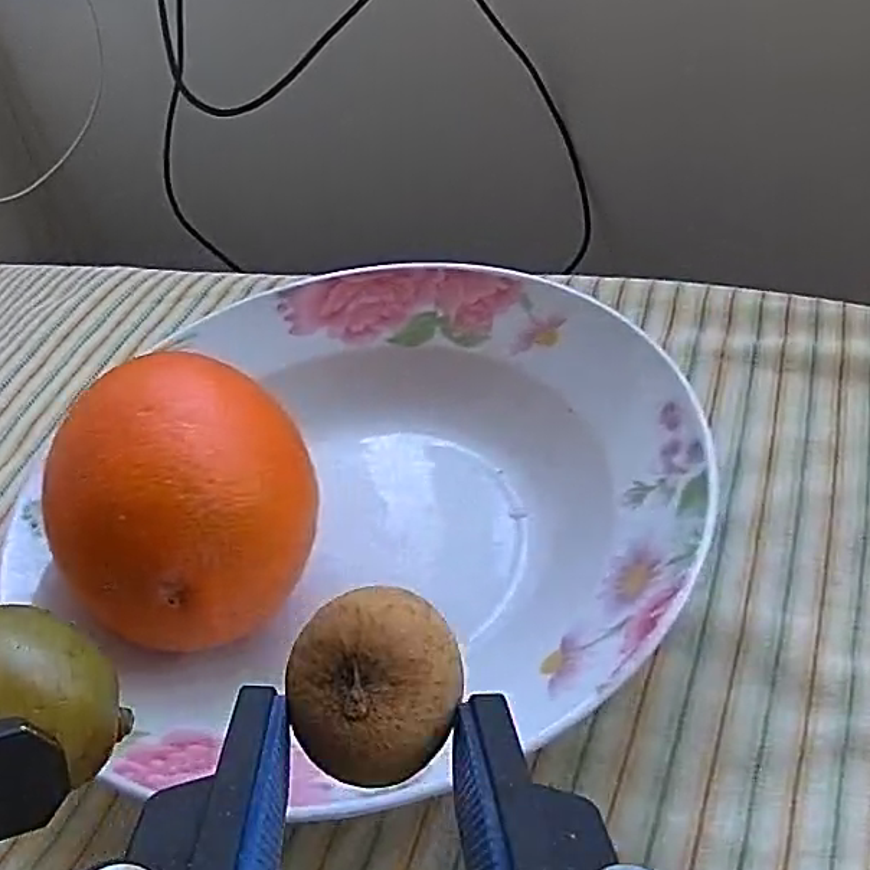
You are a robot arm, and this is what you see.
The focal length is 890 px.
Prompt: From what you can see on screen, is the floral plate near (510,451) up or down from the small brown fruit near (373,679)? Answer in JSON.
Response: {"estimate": "up"}

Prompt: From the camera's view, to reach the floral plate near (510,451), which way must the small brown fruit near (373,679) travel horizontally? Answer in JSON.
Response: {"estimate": "right"}

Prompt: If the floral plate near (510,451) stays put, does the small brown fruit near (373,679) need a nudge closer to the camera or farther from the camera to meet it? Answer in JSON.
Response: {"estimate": "farther"}

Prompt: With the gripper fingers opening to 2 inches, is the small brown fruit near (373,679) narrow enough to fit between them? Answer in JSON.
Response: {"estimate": true}

